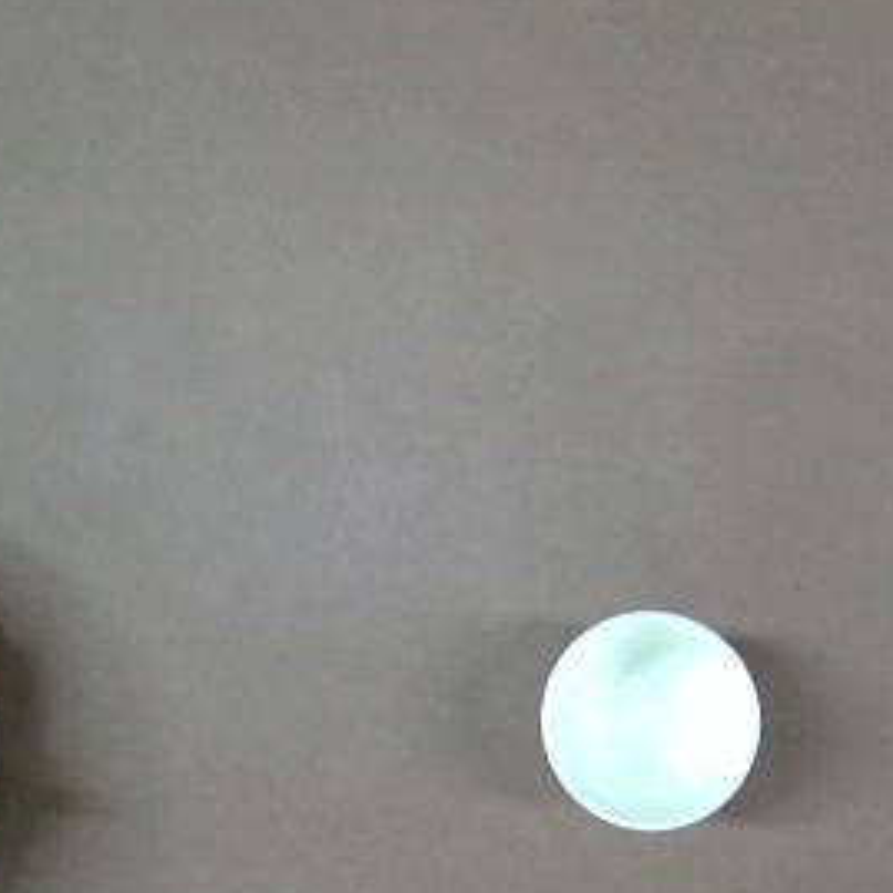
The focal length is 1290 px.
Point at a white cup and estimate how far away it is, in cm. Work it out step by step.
Position in the image: (649, 702)
Edge pixels: (574, 644), (729, 798)
Size in the image = √((729 − 574)² + (798 − 644)²) = 218 px
Actual size ≈ 7.7 cm
Depth = focal length × actual size ÷ size in the image = 1290 × 7.7 ÷ 218 = 45.6 cm
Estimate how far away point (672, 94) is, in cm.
53.0
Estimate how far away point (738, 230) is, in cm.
52.7
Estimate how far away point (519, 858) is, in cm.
54.5
